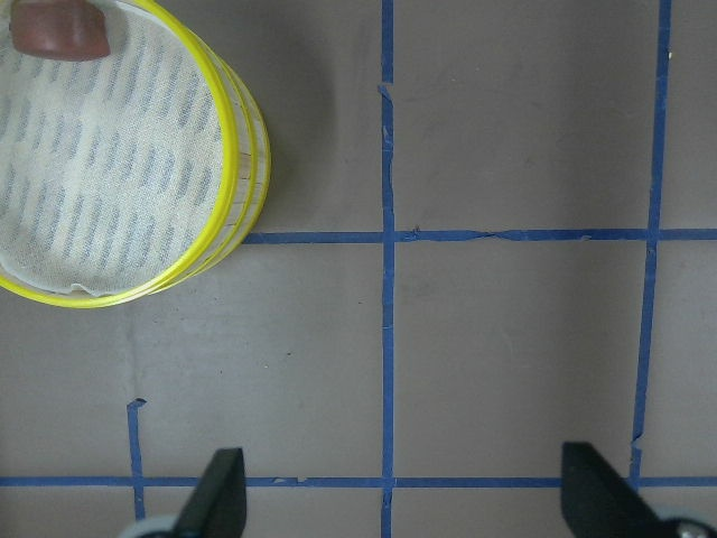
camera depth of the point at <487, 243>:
467 millimetres.
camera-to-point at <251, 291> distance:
479 millimetres.
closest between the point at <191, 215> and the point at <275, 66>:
The point at <191, 215>.
